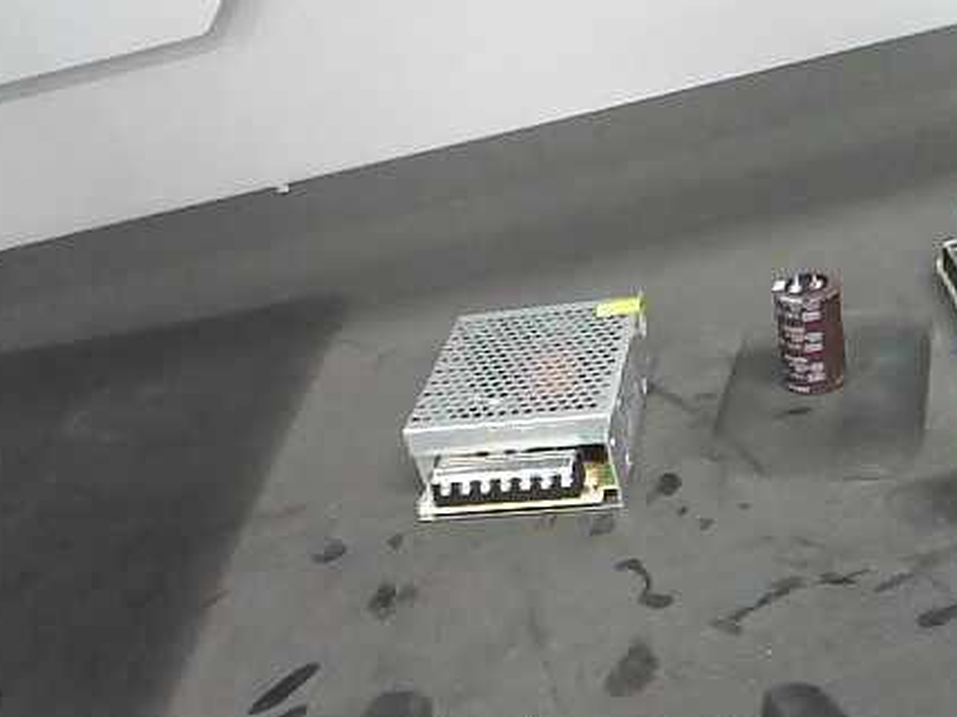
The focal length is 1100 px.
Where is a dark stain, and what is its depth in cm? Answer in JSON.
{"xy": [636, 671], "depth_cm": 40.7}
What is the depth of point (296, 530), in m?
0.526
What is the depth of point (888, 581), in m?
0.417
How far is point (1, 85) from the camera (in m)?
0.884
